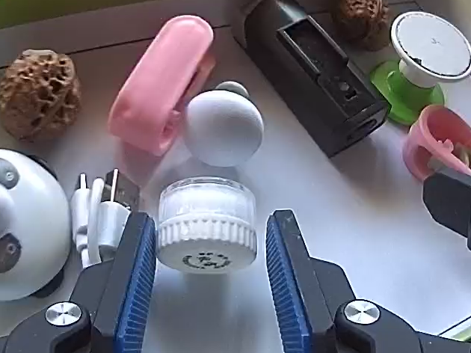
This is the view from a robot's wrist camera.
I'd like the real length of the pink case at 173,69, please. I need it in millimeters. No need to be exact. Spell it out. Forty-nine millimetres
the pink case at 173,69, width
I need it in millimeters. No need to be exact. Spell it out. Twenty millimetres
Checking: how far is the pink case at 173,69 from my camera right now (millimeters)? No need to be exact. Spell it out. One hundred forty-four millimetres
